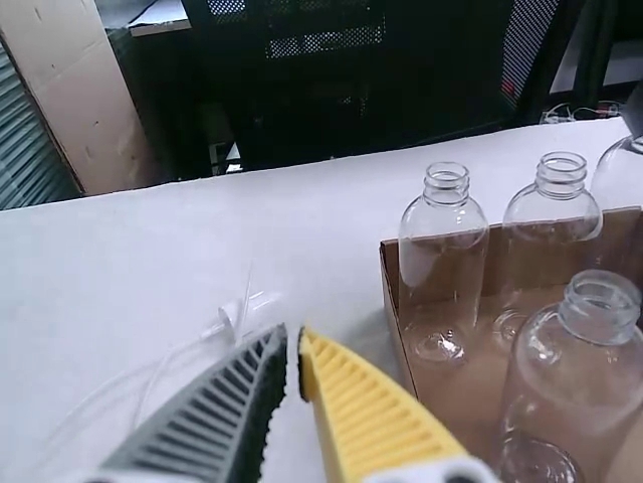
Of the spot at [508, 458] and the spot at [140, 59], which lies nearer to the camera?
The spot at [508, 458]
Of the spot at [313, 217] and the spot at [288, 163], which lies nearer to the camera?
The spot at [313, 217]
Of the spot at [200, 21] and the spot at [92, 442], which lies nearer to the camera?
The spot at [92, 442]
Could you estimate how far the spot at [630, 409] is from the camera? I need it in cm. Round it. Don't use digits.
Fourteen centimetres
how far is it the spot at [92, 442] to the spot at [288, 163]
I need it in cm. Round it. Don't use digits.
Fifty-four centimetres
